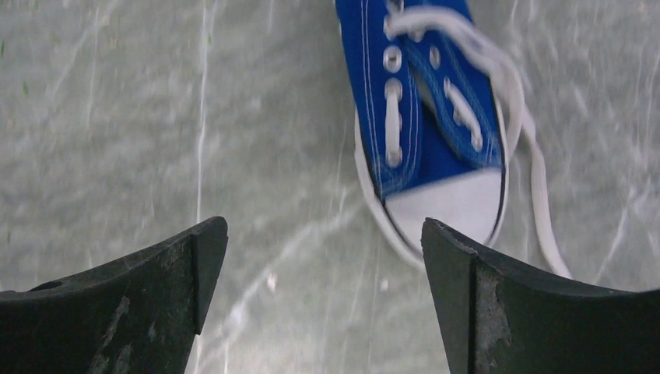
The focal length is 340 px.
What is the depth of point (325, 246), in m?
0.23
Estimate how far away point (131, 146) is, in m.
0.23
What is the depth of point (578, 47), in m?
0.22
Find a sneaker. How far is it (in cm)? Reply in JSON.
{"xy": [433, 77], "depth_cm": 17.7}
